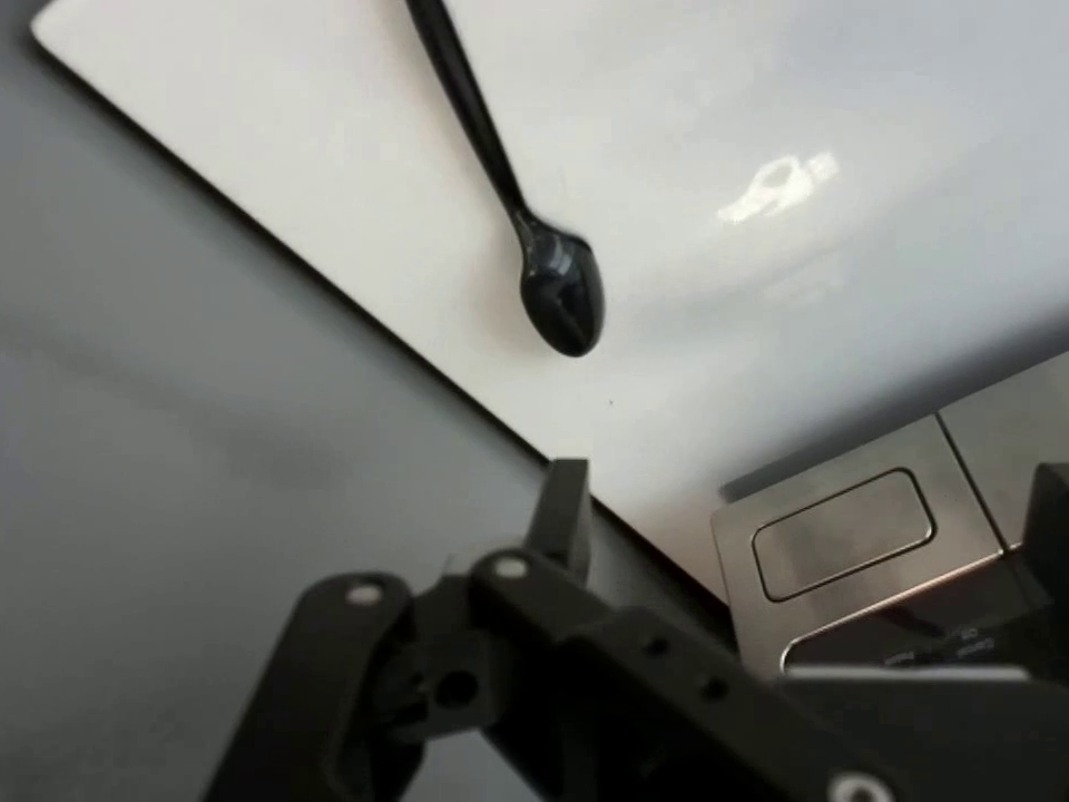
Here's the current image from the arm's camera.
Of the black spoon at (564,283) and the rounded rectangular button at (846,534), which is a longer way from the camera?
the rounded rectangular button

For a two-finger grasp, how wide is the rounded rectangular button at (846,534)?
approximately 3.1 centimetres

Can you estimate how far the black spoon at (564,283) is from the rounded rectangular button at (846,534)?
approximately 13.8 centimetres

